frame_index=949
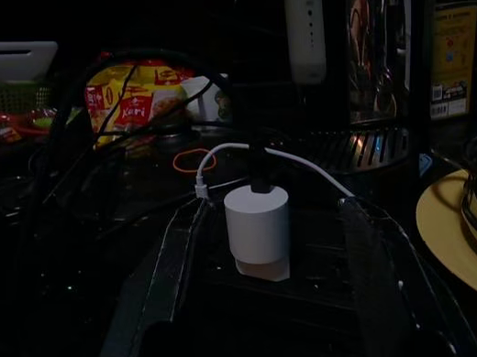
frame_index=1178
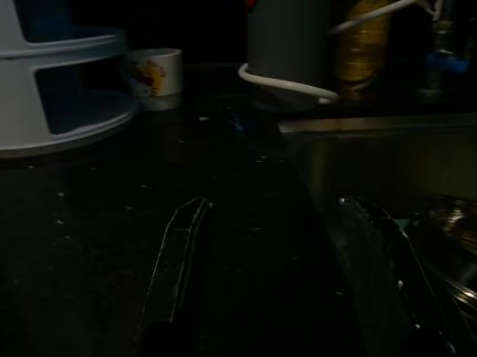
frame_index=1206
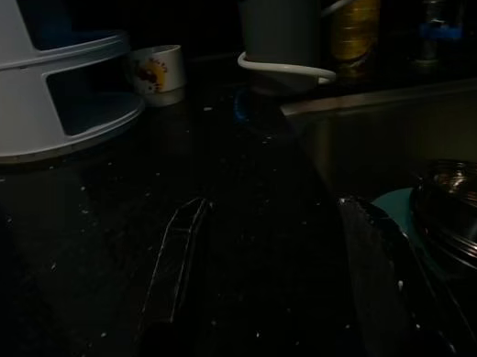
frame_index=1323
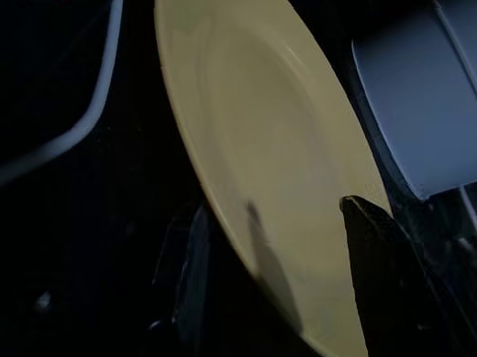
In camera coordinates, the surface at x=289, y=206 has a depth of 17.4 cm.
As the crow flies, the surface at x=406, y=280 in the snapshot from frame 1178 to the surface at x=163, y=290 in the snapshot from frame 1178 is 4.5 cm.
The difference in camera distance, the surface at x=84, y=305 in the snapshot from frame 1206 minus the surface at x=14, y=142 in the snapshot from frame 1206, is -19.9 cm.
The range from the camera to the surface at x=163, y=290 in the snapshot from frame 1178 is 7.0 cm.
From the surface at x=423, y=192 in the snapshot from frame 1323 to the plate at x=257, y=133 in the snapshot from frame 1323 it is 29.1 cm.
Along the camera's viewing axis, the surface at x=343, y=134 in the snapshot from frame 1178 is 50.3 cm out.
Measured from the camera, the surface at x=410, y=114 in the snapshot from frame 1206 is 52.0 cm away.
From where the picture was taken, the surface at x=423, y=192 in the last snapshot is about 39.5 cm away.
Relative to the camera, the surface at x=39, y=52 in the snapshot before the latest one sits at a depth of 37.8 cm.
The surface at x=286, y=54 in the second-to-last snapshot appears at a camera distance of 49.0 cm.
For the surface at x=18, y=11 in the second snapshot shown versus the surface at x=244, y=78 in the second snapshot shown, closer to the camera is the surface at x=18, y=11 in the second snapshot shown.
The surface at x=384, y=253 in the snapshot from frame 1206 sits 7.8 cm from the camera.
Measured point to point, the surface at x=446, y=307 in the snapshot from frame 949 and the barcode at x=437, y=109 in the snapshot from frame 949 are 45.7 cm apart.
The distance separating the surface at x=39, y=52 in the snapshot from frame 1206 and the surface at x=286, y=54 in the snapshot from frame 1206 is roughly 29.1 cm.
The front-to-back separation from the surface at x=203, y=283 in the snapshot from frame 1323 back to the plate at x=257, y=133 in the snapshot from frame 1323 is 9.1 cm.
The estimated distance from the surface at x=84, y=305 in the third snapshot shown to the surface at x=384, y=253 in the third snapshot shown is 18.9 cm.
